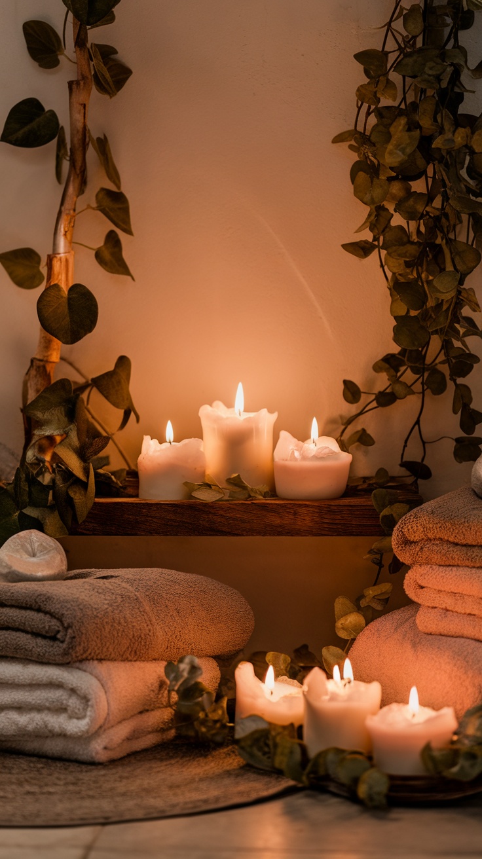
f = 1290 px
Wider than 0.1 metres? I mean the white pillar candle at pixel (238, 442). (Y/N)

N

Estimate how far the white pillar candle at pixel (238, 442) lies from the wooden branch at pixel (63, 217) in the physical scene. Use a full sentence.

The wooden branch at pixel (63, 217) and the white pillar candle at pixel (238, 442) are 0.28 metres apart.

I'm curious how long the wooden shelf is. Use a full sentence.

End to end, the wooden shelf spans about 0.32 metres.

Give me the direct distance from the wooden shelf at pixel (238, 516) to the green leaf at pixel (117, 385). Use a full sentence.

The wooden shelf at pixel (238, 516) and the green leaf at pixel (117, 385) are 0.18 metres apart.

